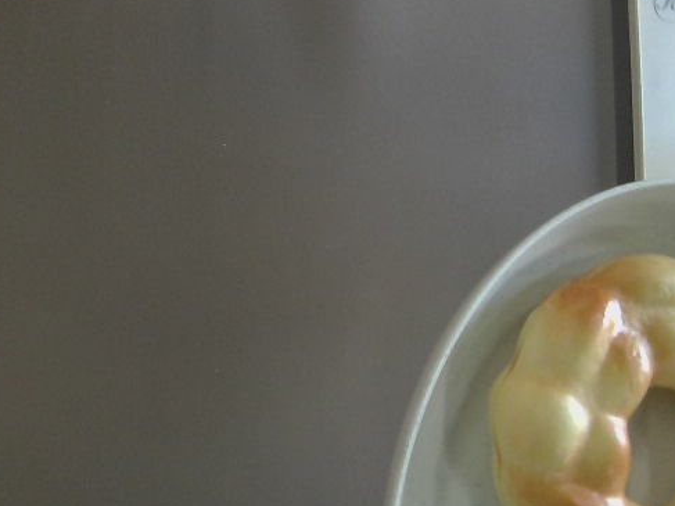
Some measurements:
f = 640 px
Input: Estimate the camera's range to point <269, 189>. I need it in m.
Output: 0.346 metres
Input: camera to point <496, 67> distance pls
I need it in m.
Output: 0.402 metres
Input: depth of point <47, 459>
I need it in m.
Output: 0.300 metres
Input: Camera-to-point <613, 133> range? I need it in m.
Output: 0.429 metres
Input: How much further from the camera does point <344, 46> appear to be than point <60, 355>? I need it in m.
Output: 0.062 metres
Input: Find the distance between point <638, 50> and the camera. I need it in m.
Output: 0.439 metres
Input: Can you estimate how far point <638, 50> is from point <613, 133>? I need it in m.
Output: 0.064 metres
